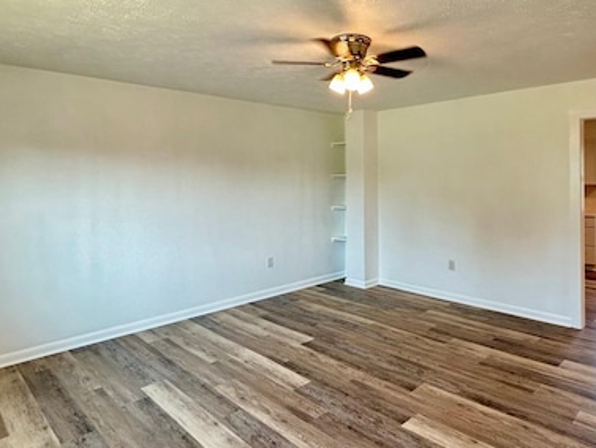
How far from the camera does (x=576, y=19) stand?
6.78 feet

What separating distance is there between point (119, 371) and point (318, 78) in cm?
285

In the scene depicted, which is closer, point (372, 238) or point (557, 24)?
point (557, 24)

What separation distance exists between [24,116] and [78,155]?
0.49 meters

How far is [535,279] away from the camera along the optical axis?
405cm

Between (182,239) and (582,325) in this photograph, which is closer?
(582,325)

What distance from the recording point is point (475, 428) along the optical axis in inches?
96.6

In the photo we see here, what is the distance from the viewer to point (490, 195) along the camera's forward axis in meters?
4.32

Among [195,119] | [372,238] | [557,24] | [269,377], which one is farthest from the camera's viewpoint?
[372,238]

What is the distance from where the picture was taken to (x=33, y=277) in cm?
396

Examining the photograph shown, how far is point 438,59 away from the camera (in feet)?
9.60

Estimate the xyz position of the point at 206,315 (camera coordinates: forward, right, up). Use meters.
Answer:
(4.84, -0.93, -0.95)

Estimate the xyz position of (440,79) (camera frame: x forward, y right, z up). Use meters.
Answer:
(3.57, 1.32, 1.33)

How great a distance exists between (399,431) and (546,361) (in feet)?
4.99

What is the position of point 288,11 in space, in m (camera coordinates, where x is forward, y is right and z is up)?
(2.18, -0.04, 1.14)

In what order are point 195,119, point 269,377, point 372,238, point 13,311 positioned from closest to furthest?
1. point 269,377
2. point 13,311
3. point 195,119
4. point 372,238

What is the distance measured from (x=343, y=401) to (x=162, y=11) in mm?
2611

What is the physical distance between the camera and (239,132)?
194 inches

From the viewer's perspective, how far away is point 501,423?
2.46 m

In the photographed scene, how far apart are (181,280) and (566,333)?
388 cm

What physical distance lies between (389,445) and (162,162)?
3364mm

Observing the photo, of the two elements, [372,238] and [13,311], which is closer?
[13,311]

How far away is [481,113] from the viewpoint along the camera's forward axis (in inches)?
168
